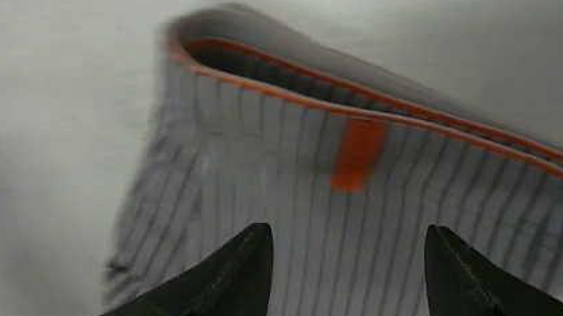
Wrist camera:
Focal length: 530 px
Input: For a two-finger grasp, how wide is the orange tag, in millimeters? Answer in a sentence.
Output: That'd be about 13 mm.
